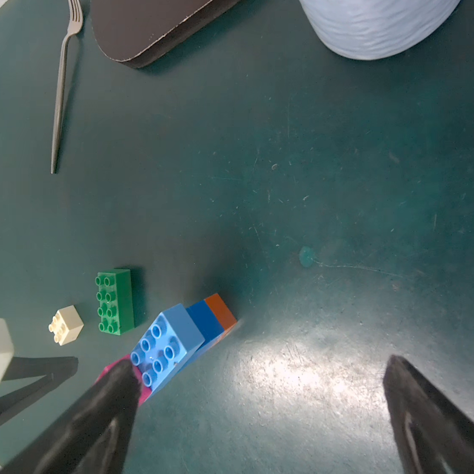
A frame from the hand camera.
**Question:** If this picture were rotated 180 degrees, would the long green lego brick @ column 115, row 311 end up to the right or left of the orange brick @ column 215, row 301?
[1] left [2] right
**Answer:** [2]

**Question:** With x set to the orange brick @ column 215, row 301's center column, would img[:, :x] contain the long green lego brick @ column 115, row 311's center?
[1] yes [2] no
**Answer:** [1]

